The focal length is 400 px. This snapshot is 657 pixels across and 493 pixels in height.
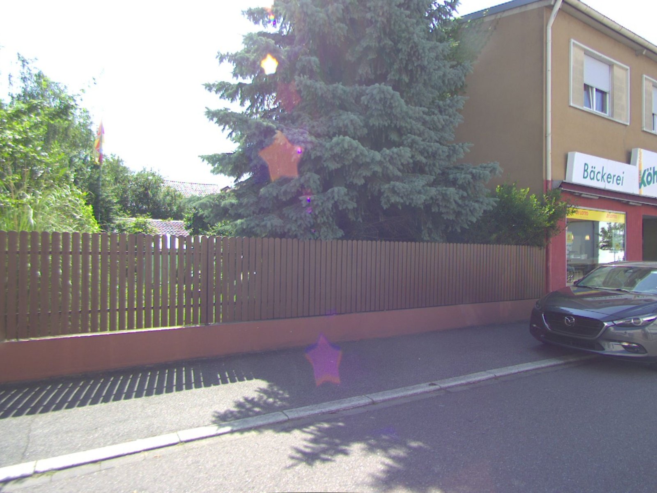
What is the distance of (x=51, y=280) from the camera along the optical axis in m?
4.75

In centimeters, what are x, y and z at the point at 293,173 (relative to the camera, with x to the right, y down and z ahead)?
(-52, -105, 602)

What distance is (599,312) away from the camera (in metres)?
5.81

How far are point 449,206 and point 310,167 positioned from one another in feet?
8.06

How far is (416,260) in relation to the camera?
778 centimetres

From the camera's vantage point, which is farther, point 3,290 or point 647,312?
point 647,312

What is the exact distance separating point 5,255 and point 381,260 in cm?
538

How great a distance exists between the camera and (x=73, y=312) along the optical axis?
4.99 m

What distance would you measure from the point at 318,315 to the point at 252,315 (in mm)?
1150

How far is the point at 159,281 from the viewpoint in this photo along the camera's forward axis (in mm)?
5338

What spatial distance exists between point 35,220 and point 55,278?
1488 mm

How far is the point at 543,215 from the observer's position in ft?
26.6

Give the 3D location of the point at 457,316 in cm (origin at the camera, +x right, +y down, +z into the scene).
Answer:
(265, 138, 838)

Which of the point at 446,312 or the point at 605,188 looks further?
the point at 605,188

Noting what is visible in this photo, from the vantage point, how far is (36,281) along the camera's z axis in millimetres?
4627

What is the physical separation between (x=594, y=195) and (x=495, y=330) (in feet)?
20.2

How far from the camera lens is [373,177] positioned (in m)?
6.61

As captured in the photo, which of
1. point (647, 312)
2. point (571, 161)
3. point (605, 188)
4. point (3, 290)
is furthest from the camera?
point (605, 188)

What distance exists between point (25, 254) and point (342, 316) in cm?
452

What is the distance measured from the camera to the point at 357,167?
6.08 meters

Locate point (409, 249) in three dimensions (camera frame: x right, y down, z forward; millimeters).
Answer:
(1514, 50, 7634)

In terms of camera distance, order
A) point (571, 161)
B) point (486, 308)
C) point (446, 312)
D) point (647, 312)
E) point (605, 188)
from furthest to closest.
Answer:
point (605, 188) > point (571, 161) > point (486, 308) > point (446, 312) > point (647, 312)

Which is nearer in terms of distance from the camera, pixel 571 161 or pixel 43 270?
pixel 43 270
